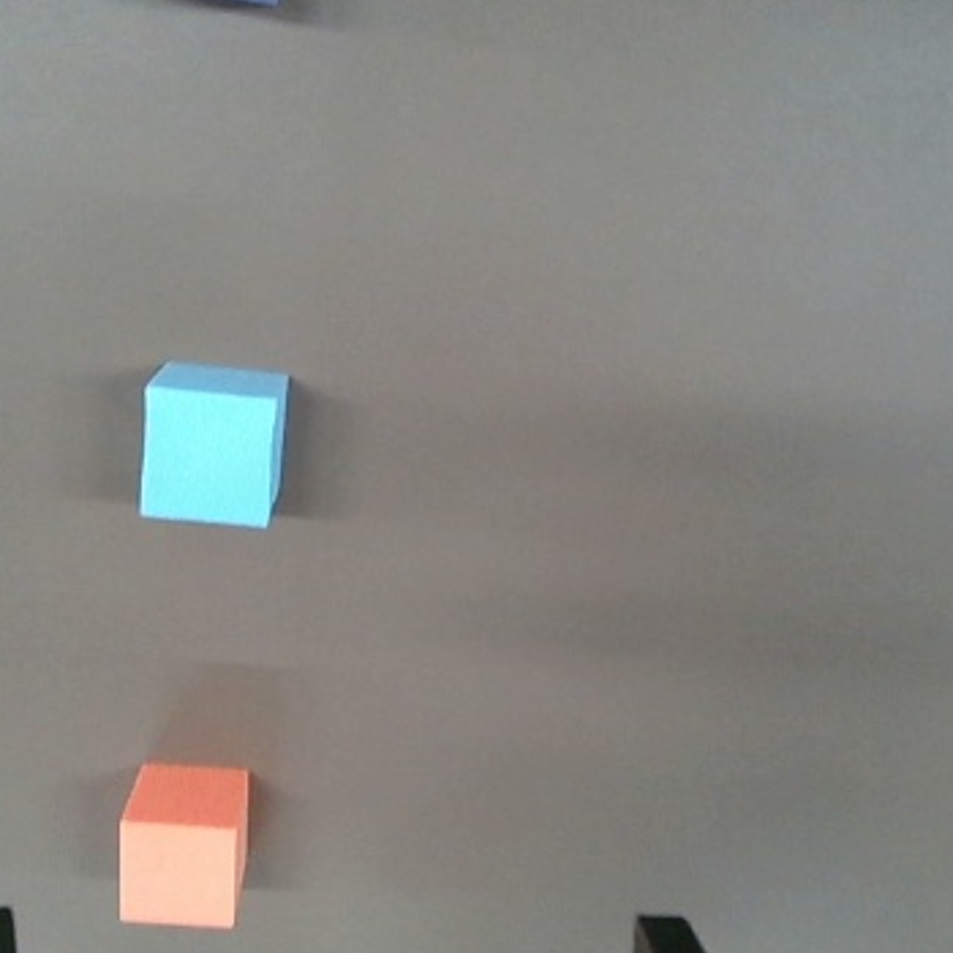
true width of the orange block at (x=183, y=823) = 6.6 cm
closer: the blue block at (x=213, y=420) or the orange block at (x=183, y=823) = the blue block
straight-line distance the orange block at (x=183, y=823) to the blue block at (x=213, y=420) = 21.6 cm
